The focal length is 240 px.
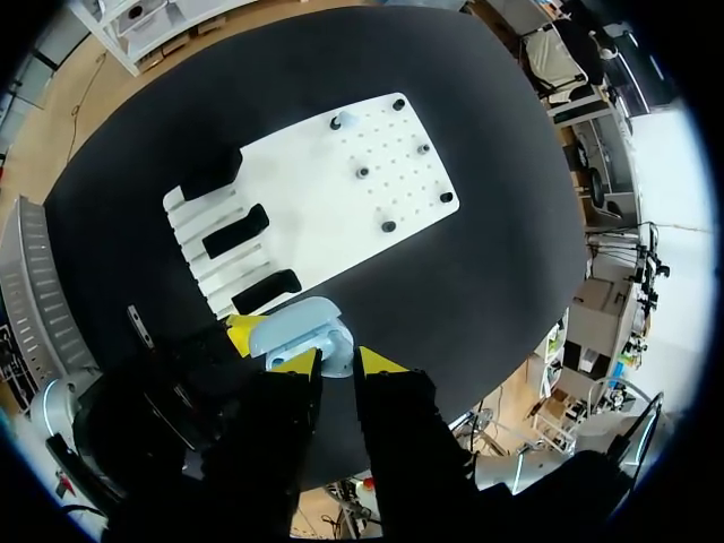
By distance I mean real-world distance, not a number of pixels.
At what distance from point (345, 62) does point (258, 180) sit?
0.183m

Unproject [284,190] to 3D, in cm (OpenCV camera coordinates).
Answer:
(-6.0, -7.0, 21.6)

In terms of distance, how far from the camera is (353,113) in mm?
220

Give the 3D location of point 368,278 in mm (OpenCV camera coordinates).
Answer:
(22, 16, 249)

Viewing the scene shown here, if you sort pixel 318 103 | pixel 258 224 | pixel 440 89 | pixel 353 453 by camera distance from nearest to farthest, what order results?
1. pixel 258 224
2. pixel 318 103
3. pixel 440 89
4. pixel 353 453

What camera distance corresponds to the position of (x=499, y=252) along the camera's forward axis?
28.4cm

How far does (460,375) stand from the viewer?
0.296 metres

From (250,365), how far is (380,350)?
14.9cm

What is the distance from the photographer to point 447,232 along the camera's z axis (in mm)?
262

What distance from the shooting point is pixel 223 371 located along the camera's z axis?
22.8cm

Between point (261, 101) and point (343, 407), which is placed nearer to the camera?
point (261, 101)

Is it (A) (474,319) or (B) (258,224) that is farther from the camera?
(A) (474,319)

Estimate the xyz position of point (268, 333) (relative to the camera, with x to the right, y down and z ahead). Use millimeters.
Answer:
(-38, 33, 107)

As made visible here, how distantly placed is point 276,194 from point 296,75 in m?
0.149

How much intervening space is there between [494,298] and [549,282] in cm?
16.5

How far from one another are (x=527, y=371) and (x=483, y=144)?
5.834 ft

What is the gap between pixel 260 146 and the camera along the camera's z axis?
20.6 cm

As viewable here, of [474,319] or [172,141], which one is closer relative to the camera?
[172,141]

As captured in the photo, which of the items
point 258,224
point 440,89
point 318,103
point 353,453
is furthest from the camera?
point 353,453

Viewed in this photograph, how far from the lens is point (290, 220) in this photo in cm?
22.1

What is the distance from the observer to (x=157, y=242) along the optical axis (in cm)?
19.8

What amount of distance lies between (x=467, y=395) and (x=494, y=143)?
0.389 metres

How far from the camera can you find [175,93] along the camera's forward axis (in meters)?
0.177
